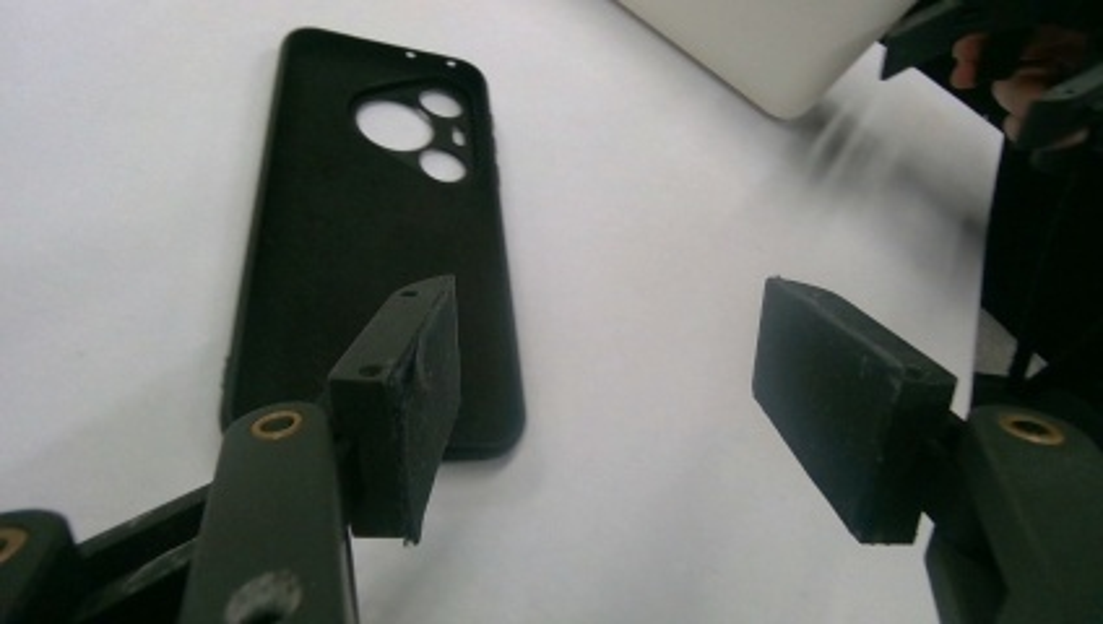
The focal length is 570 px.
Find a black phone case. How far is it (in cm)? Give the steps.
Location: (365, 227)
Endpoints: (255, 223), (506, 263)
Span in the image = √((506 − 255)² + (263 − 223)²) = 254 px
Actual span ≈ 8.1 cm
Distance from the camera = focal length × actual span ÷ span in the image = 570 × 8.1 ÷ 254 = 18.2 cm
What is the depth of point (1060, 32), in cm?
27.9
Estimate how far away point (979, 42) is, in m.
0.29
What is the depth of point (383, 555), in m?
0.14
